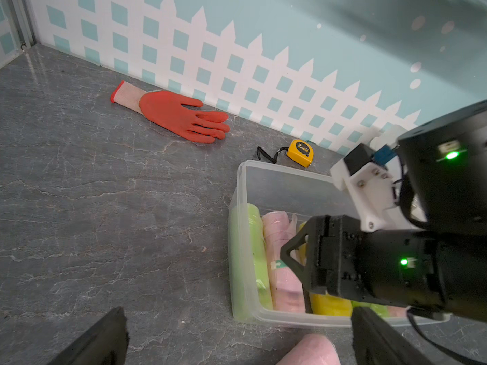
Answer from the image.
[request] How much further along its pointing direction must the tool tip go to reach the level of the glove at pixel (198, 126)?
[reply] About 404 mm.
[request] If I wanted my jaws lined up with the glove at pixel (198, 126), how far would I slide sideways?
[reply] 77 mm to the left.
